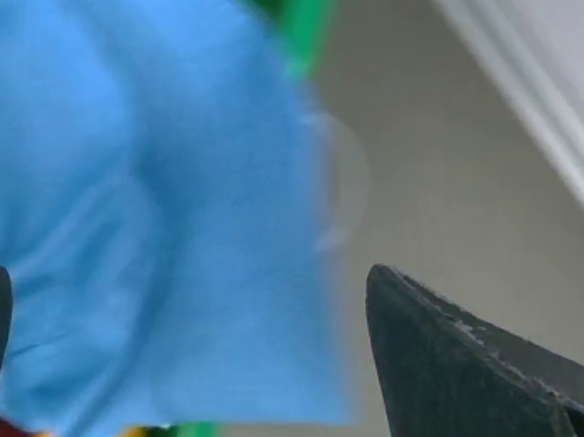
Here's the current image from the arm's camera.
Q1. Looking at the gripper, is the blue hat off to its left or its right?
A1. left

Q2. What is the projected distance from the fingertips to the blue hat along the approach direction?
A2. 6.5 centimetres

